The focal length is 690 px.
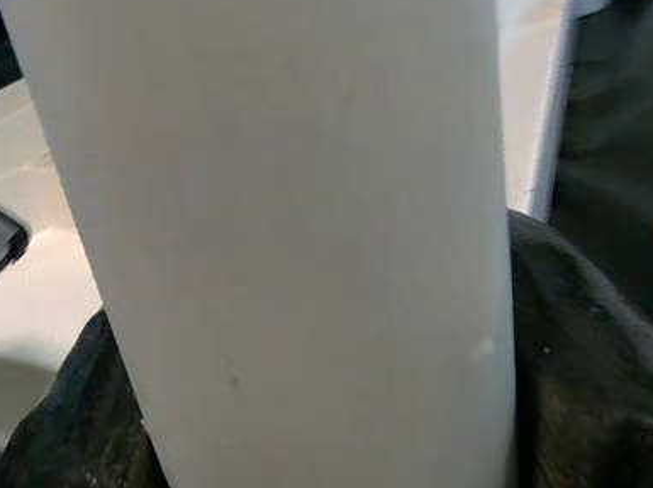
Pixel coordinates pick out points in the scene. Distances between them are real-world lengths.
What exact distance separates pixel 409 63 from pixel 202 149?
0.017 meters

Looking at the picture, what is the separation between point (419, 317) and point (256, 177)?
0.017 metres

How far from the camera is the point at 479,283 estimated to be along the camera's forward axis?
0.192ft

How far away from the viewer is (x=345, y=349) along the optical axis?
0.055m

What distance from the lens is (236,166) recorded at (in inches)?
2.01

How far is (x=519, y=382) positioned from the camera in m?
0.065

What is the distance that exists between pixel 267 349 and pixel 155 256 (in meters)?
0.011

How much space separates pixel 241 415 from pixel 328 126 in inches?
0.95

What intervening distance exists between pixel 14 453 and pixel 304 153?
0.127 ft

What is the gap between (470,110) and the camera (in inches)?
2.19

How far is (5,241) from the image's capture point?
0.525 feet

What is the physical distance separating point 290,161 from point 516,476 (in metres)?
0.037

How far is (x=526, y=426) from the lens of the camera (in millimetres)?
65

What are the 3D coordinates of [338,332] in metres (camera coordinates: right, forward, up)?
(0.001, 0.054, -0.007)

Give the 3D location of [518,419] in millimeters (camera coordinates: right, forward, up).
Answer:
(17, 66, -16)

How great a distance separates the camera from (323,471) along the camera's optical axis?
5.8 cm

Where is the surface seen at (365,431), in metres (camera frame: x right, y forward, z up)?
(0.003, 0.057, -0.015)

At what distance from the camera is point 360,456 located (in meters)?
0.058
